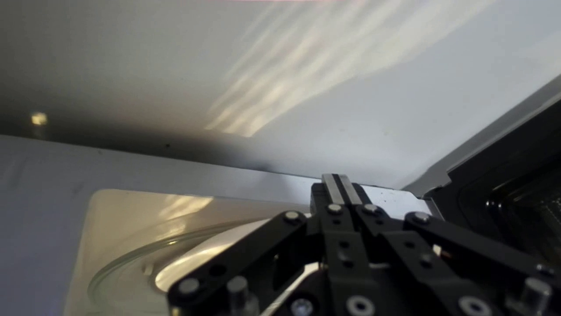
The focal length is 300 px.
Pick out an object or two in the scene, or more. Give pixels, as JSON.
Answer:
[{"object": "pale plate", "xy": [206, 255]}, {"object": "glass turntable", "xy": [126, 263]}]

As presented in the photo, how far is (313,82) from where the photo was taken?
18.7 cm

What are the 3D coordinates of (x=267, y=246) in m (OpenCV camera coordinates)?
(-0.003, 0.031, 0.103)

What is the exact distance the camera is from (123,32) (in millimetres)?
141

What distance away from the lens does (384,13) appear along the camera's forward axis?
15.9 centimetres

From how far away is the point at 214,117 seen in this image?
19.4 centimetres

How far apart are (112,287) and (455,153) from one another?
1.056 ft

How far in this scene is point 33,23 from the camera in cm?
13.1

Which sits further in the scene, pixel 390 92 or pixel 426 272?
pixel 390 92

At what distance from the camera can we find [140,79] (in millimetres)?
162

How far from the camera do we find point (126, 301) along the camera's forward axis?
26.8 centimetres

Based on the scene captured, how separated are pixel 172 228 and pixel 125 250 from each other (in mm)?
37

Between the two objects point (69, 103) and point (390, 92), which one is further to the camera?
point (390, 92)

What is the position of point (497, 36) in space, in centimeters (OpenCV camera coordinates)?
(13.6, -7.5, 18.5)

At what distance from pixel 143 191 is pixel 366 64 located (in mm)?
153

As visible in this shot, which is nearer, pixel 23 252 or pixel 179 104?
pixel 23 252

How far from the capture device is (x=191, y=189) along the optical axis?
190mm
